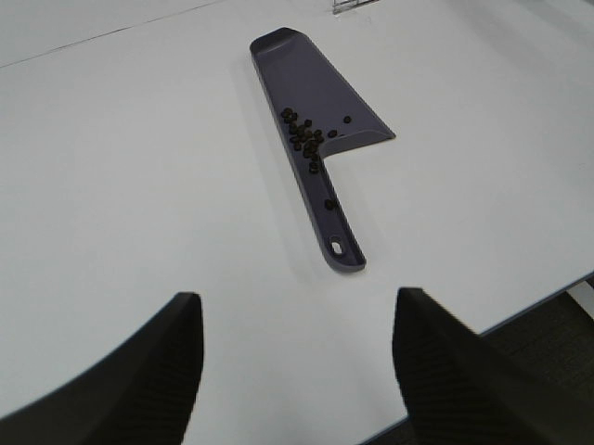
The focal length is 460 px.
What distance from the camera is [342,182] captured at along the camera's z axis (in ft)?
1.44

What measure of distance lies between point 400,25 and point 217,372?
459 mm

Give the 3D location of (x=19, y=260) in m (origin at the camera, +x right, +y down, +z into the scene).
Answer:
(-0.246, 0.052, 0.414)

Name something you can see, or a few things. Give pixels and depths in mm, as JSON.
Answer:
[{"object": "grey dustpan", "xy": [311, 78], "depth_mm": 526}]

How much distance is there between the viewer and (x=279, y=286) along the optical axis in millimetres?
379

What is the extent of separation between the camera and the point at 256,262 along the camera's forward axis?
15.51 inches

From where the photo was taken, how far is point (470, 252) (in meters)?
0.38

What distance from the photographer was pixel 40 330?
14.69 inches

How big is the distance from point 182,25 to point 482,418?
62.5 cm

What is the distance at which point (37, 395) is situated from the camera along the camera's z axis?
0.34 metres

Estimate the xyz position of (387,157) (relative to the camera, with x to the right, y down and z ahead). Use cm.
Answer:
(9.1, -4.5, 45.2)

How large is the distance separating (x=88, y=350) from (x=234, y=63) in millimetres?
356

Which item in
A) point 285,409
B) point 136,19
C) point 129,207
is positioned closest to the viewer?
point 285,409

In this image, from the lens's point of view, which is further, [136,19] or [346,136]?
[136,19]

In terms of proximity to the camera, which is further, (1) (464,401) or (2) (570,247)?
(2) (570,247)

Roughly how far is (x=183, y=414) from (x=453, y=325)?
6.2 centimetres

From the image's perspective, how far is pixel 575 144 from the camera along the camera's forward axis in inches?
17.42

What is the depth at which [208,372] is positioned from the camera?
13.49 inches
